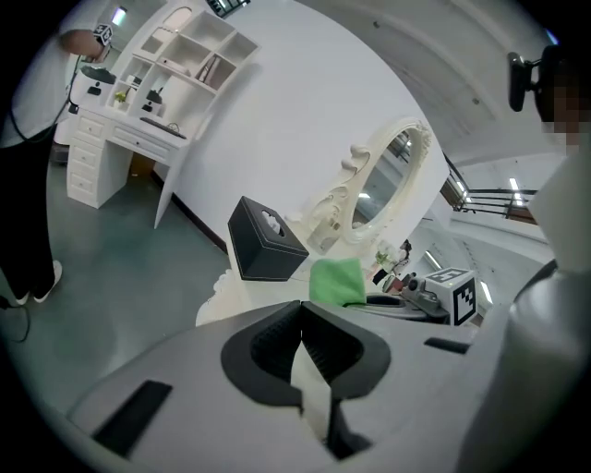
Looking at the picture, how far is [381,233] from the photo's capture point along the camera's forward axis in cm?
82.7

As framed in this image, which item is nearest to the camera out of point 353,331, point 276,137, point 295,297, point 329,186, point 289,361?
point 353,331

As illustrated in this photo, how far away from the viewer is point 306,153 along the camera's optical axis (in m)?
1.115

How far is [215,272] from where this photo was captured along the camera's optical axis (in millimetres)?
1070

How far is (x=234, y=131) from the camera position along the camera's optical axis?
3.599ft

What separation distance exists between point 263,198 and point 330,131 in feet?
2.769

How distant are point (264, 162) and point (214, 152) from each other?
54.9 centimetres

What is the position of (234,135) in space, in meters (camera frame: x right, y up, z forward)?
(-0.605, 0.945, 1.107)

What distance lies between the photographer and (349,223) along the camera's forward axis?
529 millimetres

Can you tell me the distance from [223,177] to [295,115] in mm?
886

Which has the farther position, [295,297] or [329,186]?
[329,186]

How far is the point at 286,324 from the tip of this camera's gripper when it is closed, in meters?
0.031

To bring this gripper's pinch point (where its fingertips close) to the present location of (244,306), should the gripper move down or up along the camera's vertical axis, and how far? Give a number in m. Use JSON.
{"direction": "down", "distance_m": 0.071}

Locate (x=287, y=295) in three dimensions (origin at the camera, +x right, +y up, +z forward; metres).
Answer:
(-0.021, -0.138, 0.297)

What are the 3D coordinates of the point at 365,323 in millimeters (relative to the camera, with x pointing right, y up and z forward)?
(39, -52, 67)

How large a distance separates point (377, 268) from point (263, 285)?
87.1 centimetres

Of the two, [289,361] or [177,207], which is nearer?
[289,361]

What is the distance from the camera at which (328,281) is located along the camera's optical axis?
17.3 centimetres

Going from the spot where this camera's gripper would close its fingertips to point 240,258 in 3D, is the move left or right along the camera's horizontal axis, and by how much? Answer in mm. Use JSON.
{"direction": "left", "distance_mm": 122}

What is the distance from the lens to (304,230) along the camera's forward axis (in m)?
0.398

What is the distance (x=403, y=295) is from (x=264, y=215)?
317mm

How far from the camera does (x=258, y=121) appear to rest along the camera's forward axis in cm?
107.0

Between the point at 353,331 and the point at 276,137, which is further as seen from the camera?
the point at 276,137

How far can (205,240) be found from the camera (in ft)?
4.147

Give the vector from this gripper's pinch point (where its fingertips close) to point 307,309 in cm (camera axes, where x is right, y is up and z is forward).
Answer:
(0.0, -0.3, -1.6)

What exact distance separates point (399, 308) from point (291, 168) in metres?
1.226

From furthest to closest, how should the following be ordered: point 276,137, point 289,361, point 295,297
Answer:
point 276,137 → point 295,297 → point 289,361
